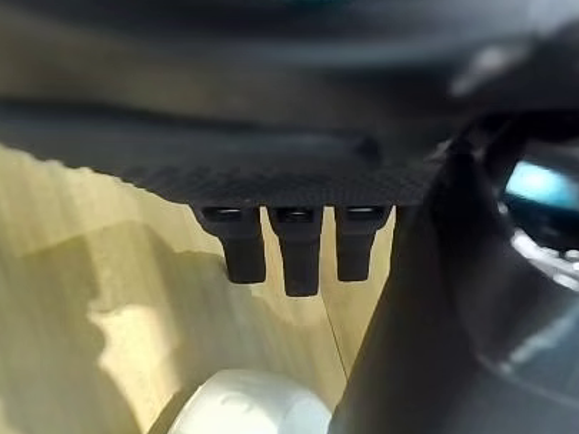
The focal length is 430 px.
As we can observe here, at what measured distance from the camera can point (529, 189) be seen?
51mm

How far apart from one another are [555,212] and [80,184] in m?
0.137

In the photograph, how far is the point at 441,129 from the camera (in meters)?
0.055

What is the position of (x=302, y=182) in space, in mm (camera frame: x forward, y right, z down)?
(78, 2, -6)

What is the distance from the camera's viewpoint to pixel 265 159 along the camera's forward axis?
0.066m

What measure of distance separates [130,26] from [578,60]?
48mm

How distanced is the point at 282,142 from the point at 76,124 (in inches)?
1.04

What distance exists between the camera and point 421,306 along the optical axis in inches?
2.28

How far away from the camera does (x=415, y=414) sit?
0.058m

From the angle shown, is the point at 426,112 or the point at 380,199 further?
the point at 380,199

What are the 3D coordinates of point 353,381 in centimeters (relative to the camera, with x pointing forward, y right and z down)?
(7.7, 1.2, 3.0)

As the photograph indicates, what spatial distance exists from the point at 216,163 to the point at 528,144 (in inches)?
1.72

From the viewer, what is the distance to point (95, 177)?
0.492ft

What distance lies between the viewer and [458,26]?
0.045 meters

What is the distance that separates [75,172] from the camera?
5.69 inches

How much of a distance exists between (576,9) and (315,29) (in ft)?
0.086

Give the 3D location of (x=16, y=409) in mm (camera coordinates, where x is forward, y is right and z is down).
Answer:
(125, -73, 52)

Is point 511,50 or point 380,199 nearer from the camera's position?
point 511,50

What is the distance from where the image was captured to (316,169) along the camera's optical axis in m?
0.070

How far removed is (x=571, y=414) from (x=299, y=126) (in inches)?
1.90
